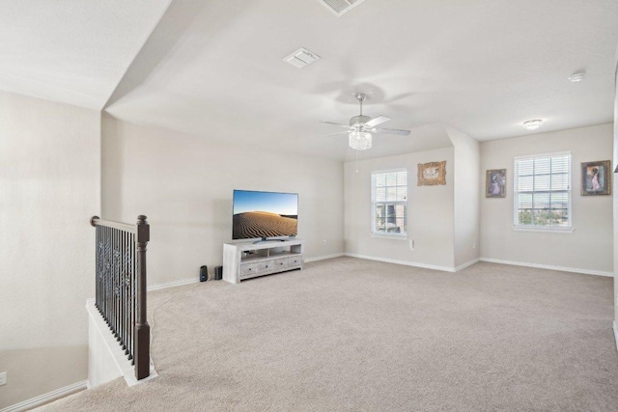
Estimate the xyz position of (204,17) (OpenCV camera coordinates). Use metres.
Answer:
(-0.73, -1.31, 1.99)

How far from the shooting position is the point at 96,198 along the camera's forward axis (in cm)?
350

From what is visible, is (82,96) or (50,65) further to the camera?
(82,96)

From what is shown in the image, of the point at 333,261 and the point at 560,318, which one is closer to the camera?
the point at 560,318

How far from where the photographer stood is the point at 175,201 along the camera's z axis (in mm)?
4422

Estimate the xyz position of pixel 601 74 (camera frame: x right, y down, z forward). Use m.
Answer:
(2.98, -1.34, 2.91)

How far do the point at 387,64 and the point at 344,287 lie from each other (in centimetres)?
298

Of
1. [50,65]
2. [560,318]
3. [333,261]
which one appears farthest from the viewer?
[333,261]

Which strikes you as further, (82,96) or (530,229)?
(530,229)

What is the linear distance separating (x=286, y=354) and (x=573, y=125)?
19.4ft

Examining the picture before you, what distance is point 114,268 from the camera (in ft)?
8.53

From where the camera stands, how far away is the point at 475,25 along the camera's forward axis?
2105 millimetres

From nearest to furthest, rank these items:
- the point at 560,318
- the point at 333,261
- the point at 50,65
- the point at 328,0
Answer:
the point at 328,0
the point at 50,65
the point at 560,318
the point at 333,261

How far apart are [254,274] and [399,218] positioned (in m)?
3.33

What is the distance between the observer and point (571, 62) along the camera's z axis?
266cm

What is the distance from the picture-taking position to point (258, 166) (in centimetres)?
547

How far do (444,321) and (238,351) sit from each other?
6.78 feet

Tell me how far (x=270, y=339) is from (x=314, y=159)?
4511mm

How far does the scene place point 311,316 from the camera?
308 cm

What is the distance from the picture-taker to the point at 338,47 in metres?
2.37

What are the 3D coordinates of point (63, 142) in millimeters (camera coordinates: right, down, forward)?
(-2843, -737, 3293)

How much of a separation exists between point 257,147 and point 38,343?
401 cm

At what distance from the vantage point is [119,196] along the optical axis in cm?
392
